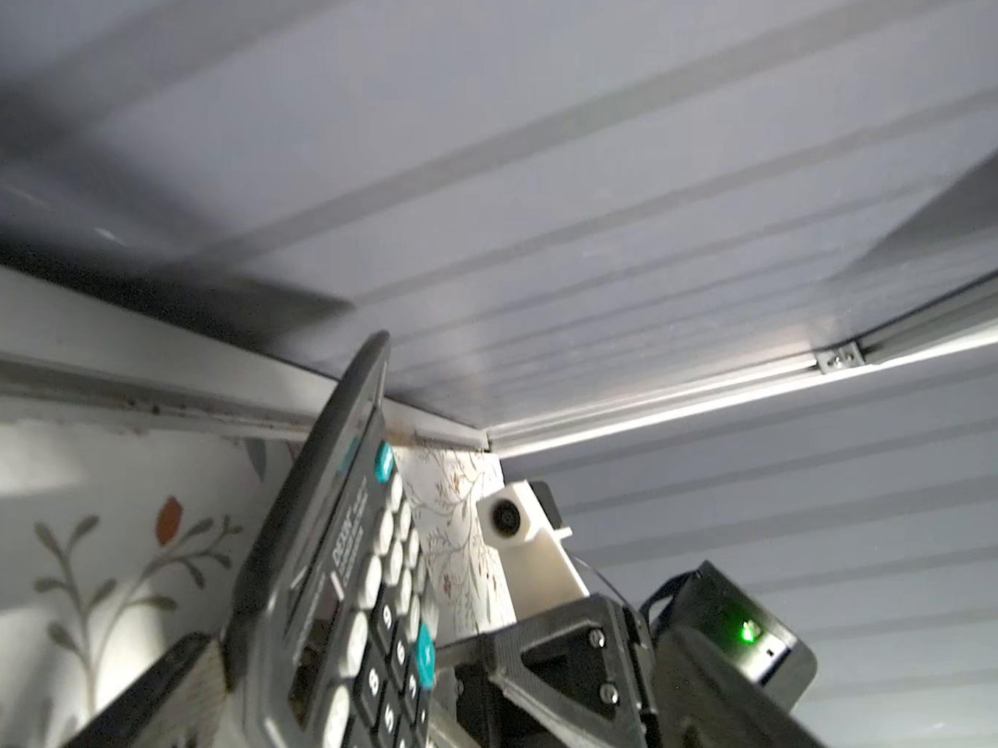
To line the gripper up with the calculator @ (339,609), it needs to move 0.9in to the left.
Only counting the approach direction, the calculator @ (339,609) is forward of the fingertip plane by 1.0in.
